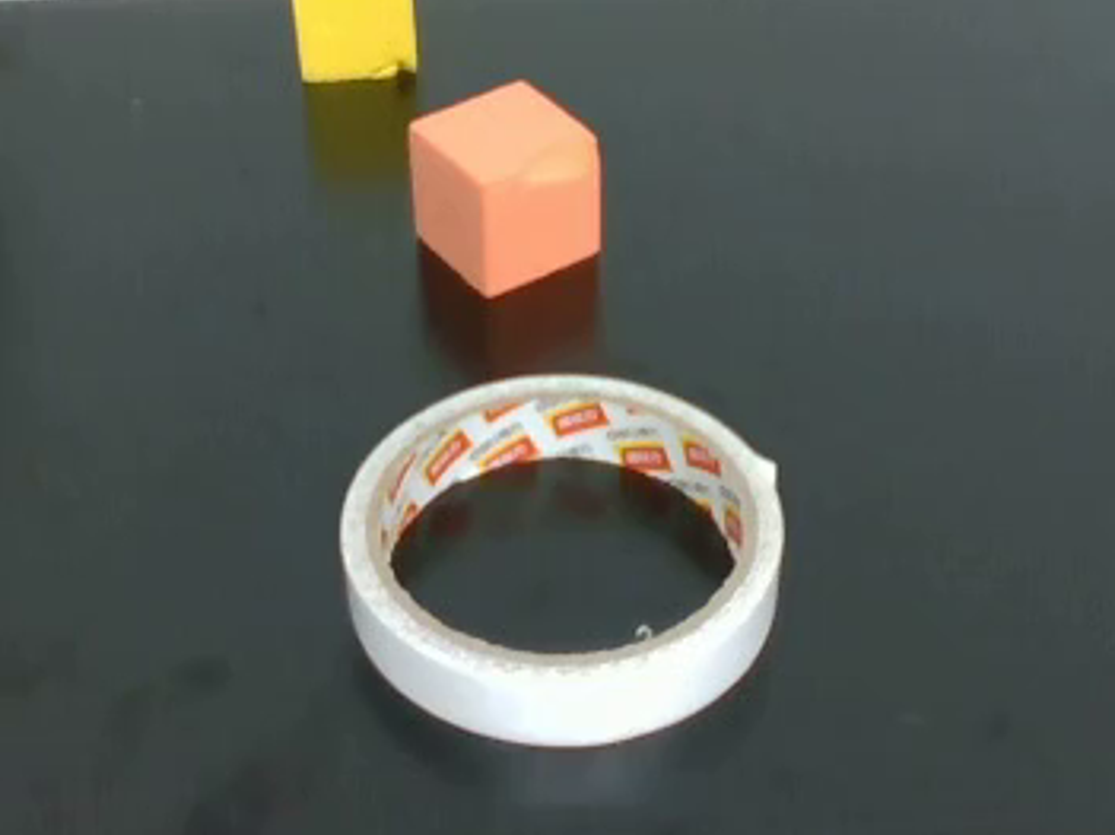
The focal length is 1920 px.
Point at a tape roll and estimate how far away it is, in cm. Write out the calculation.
Pixel: (500, 693)
Endpoints: (344, 560), (779, 560)
Apparent span = 779 - 344 = 435 px
True span ≈ 8.8 cm
Depth = focal length · true span / apparent span = 1920 · 8.8 / 435 = 38.8 cm
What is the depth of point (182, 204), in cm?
52.7
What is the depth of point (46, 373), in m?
0.47
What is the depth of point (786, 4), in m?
0.60
